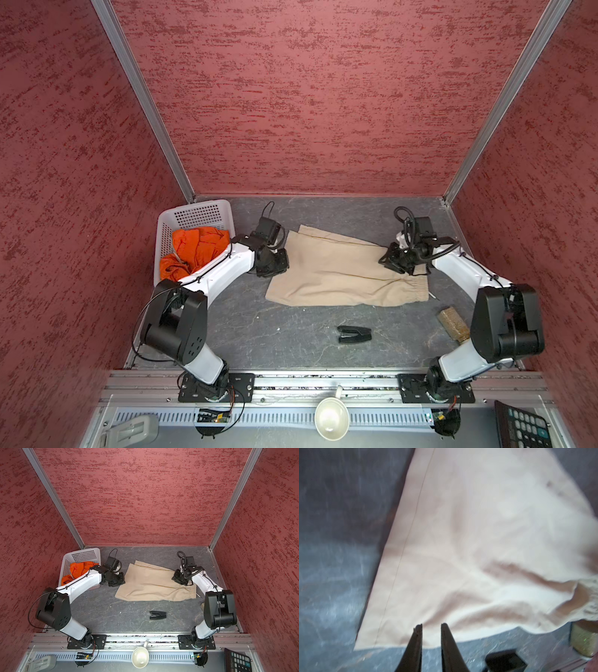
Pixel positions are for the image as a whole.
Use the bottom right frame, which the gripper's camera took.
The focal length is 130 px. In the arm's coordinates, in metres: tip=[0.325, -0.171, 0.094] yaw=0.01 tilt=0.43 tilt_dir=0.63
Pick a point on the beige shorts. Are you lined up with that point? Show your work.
Beige shorts: at (467, 545)
Going straight down, the gripper lands at: (409, 586)
Error right in the image: about 0.085 m
Error up in the image: about 0.048 m
Image right, in the arm's axes = (cos(yaw), sin(yaw)) = (cos(0.01), sin(0.01)) = (1.000, 0.010)
Image up, in the arm's axes = (-sin(yaw), cos(yaw)) = (-0.010, 1.000)
Move = error right * image right + error up * image up = 0.085 * (1.000, 0.010) + 0.048 * (-0.010, 1.000) = (0.085, 0.049) m
New position = tip + move = (0.325, -0.171) + (0.085, 0.049) = (0.410, -0.122) m
Length of the move = sqrt(0.085^2 + 0.049^2) = 0.098 m
Lined up (within 0.02 m)? 0.098 >= 0.02, so no
